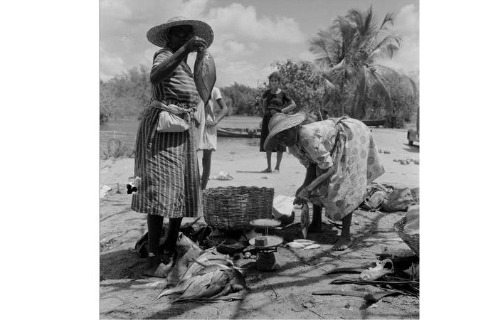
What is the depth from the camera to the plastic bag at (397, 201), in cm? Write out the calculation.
Opposite edges: (381, 203), (417, 201)
Actual span across the view ≈ 40.7 cm
Apparent span = sqrt((417 - 381)^2 + (203 - 201)^2) = 36 px
Focal length ≈ 420 px
Depth = focal length * actual span / apparent span = 420 * 40.7 / 36 = 474.8 cm
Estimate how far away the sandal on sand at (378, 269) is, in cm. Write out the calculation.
Opposite edges: (359, 278), (392, 262)
Actual span across the view ≈ 25.4 cm
Apparent span = sqrt((392 - 359)^2 + (278 - 262)^2) = 37 px
Depth = focal length * actual span / apparent span = 420 * 25.4 / 37 = 288.3 cm
